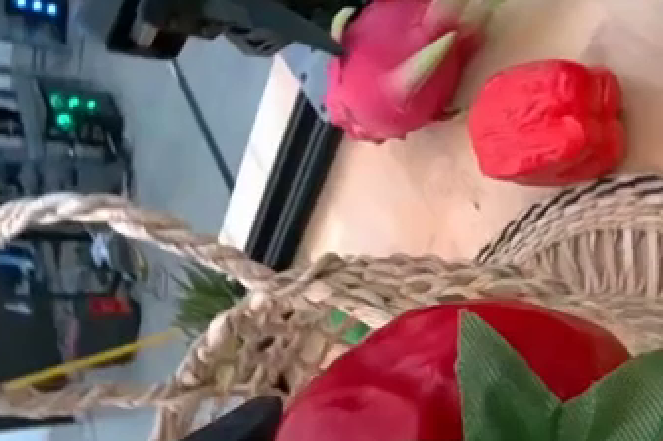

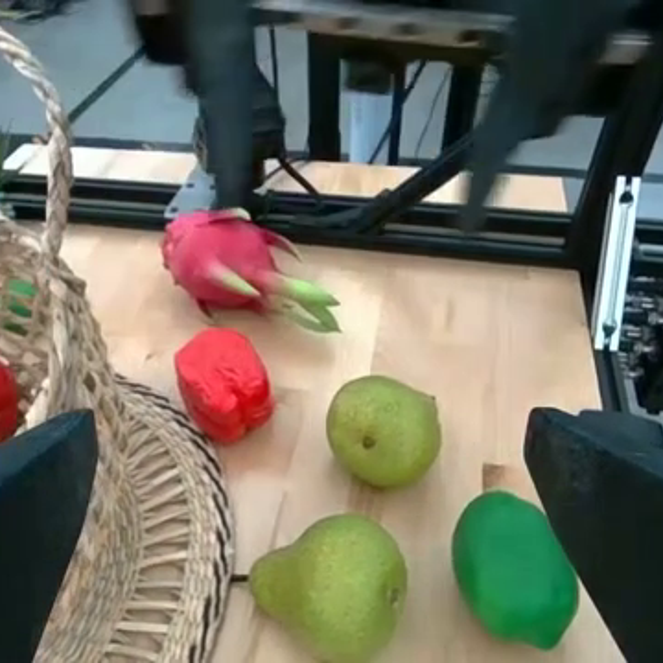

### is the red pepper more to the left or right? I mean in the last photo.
left

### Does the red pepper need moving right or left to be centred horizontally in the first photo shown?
left

